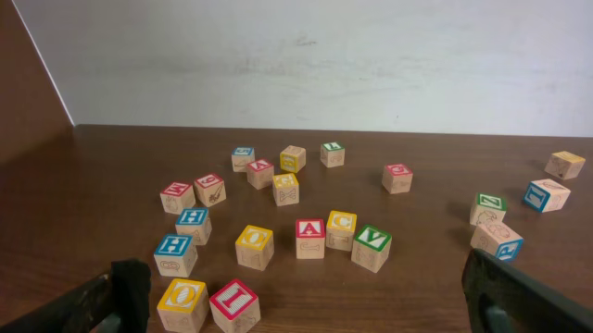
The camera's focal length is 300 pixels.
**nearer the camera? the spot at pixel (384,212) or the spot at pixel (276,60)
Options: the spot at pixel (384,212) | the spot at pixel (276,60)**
the spot at pixel (384,212)

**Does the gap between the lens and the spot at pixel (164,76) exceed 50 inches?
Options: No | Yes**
No

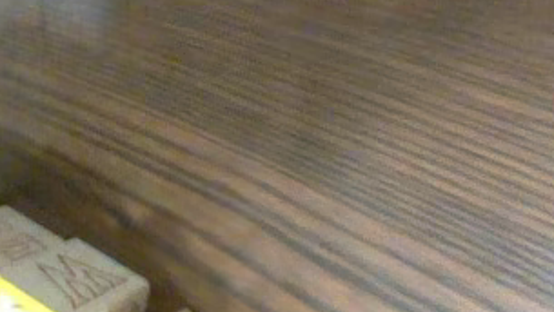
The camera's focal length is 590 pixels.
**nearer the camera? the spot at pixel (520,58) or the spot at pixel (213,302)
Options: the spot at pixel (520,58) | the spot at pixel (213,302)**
the spot at pixel (520,58)

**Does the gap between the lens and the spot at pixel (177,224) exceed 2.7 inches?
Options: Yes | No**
Yes

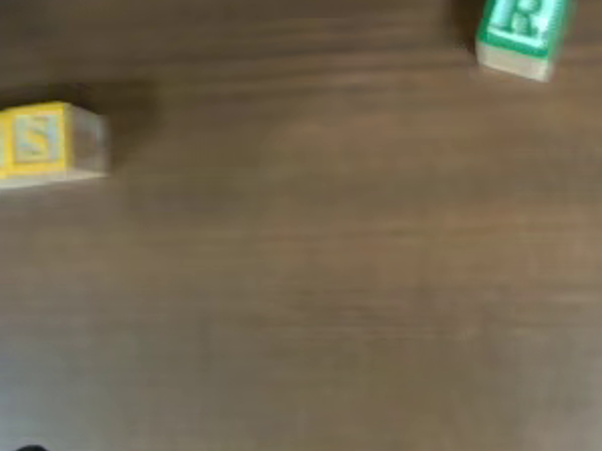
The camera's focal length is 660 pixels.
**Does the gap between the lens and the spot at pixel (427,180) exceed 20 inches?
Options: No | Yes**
No

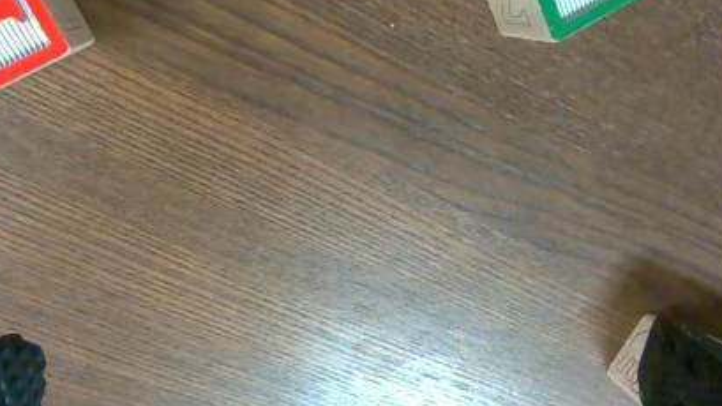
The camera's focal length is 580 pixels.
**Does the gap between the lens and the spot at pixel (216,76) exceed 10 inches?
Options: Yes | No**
No

